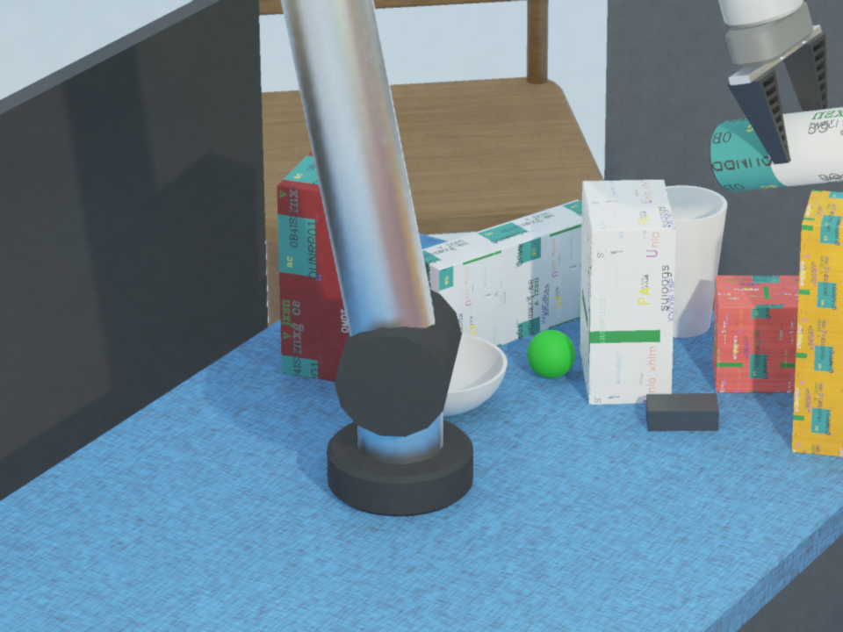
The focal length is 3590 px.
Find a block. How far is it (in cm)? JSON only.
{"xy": [682, 412], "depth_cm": 286.7}
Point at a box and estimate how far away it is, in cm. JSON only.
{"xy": [626, 290], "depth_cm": 287.2}
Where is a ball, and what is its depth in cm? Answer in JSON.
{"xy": [551, 354], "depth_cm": 293.5}
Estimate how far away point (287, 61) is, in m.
5.988
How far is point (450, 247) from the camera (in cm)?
297.7
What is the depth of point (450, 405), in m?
2.866
